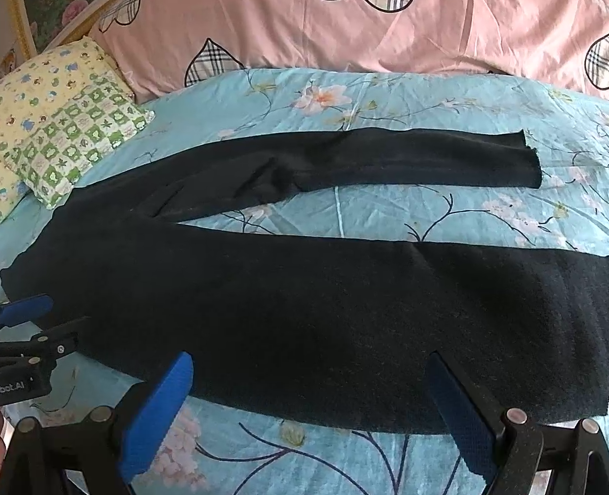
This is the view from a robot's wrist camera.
Which object has the greater depth, the spot at (278, 369) or the spot at (156, 218)? -> The spot at (156, 218)
What depth does the camera see the spot at (447, 249) at (mm)? -> 168 millimetres
Camera distance of the spot at (421, 142) (mm)? -> 273 millimetres
Which has the lower depth value, the spot at (453, 224) or the spot at (247, 43)? -> The spot at (453, 224)
Camera distance of the spot at (464, 87) (mm)? -> 409 millimetres
Calculate the distance from the spot at (421, 142) to the spot at (453, 224). Measure in mm. -> 112 millimetres
